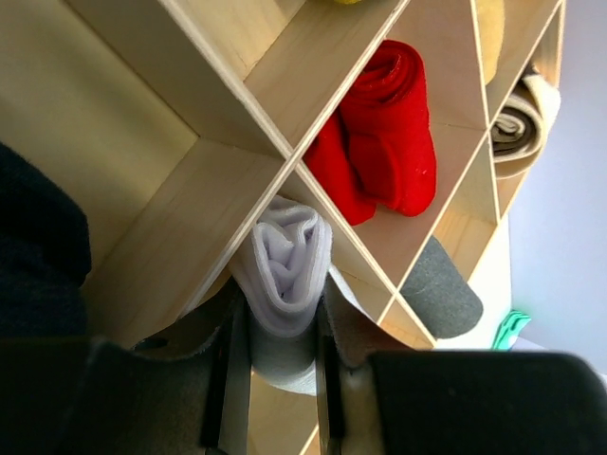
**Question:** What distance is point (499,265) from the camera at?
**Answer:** It's roughly 0.544 metres from the lens.

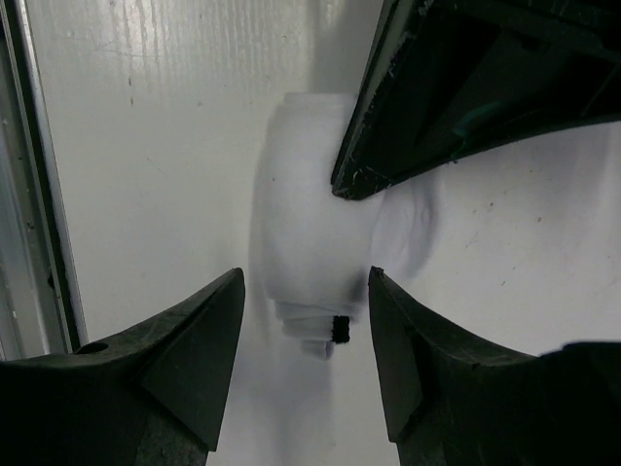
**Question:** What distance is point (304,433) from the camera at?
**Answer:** It's roughly 0.216 metres from the lens.

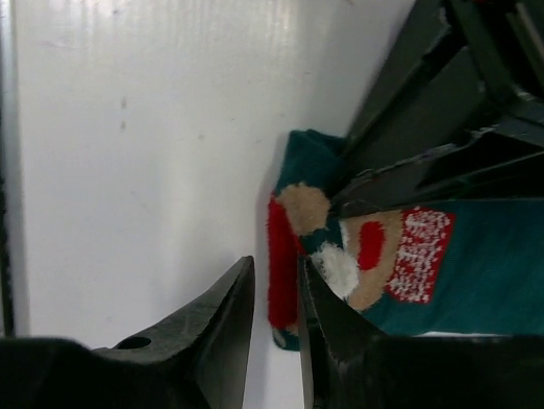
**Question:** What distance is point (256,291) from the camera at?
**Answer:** It's roughly 0.174 metres from the lens.

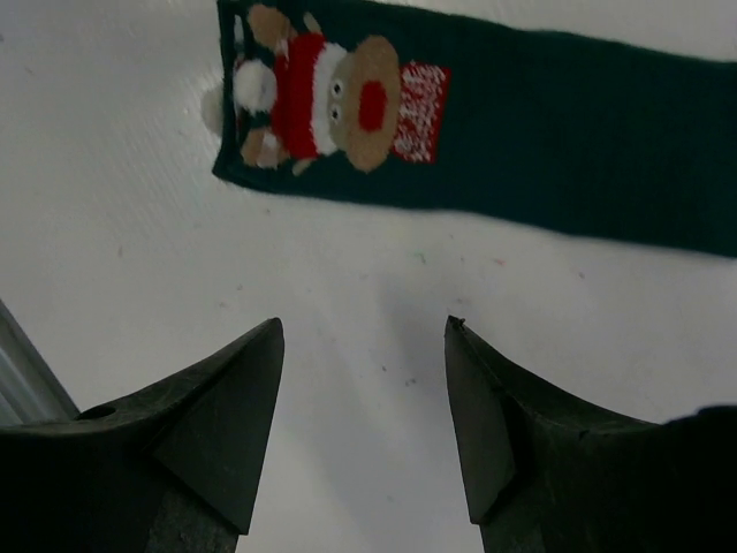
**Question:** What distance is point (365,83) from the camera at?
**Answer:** It's roughly 0.198 metres from the lens.

